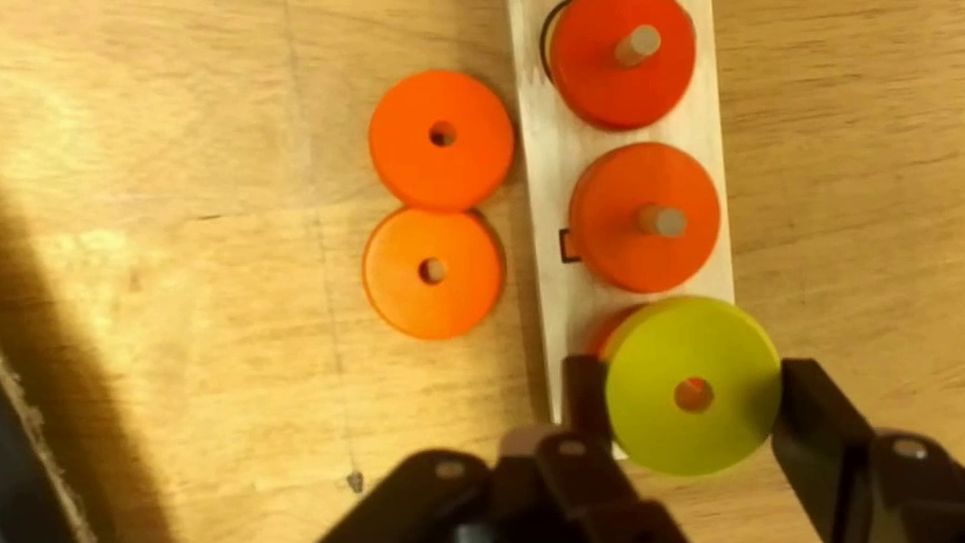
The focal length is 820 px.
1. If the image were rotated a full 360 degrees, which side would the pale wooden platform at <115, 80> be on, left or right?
left
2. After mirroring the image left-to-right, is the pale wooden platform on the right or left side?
right
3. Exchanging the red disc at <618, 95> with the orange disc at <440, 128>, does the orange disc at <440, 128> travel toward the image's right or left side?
right
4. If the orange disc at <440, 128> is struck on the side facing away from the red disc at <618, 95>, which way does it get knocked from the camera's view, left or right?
right
